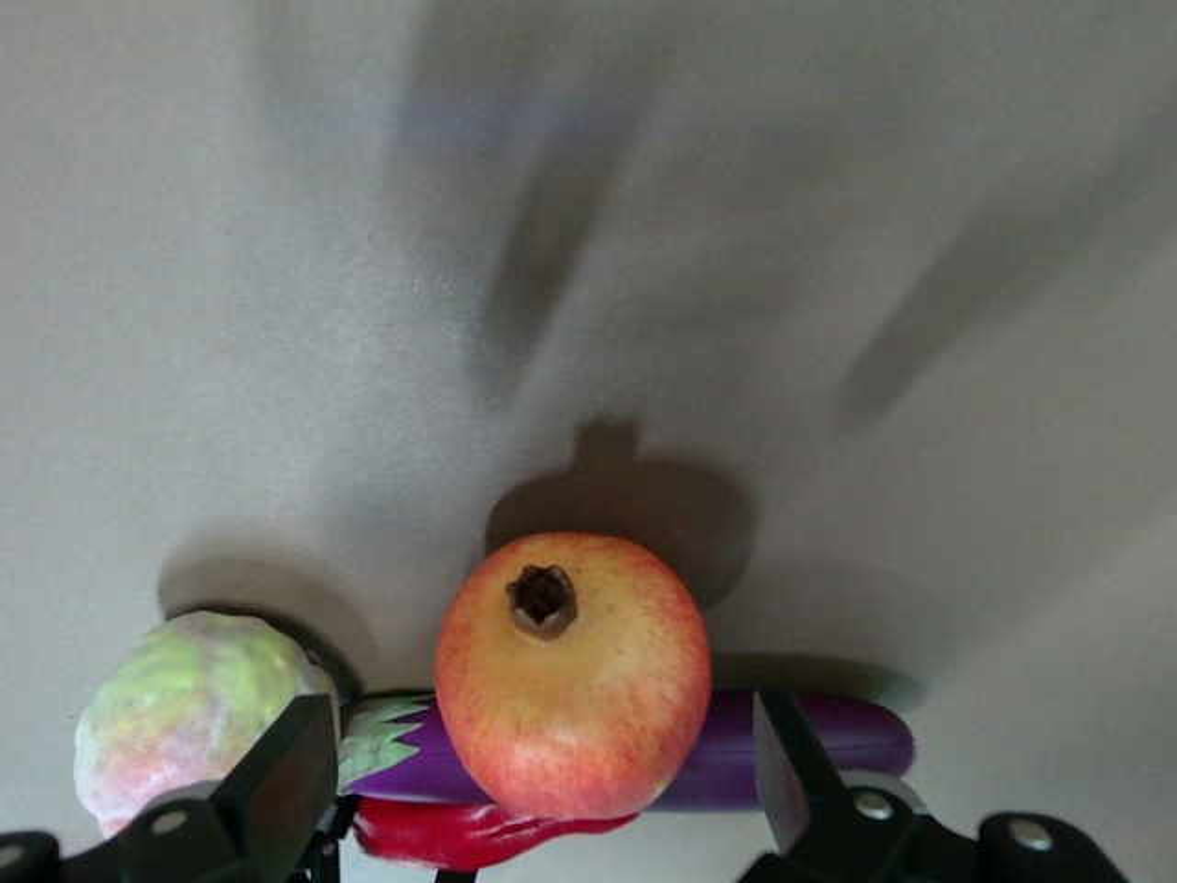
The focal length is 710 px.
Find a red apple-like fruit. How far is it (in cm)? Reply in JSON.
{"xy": [574, 661], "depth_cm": 16.9}
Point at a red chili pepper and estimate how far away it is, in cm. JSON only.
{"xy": [438, 836], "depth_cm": 28.0}
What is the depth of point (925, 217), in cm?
14.5
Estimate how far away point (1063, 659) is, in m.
0.24
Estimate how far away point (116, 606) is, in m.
0.25
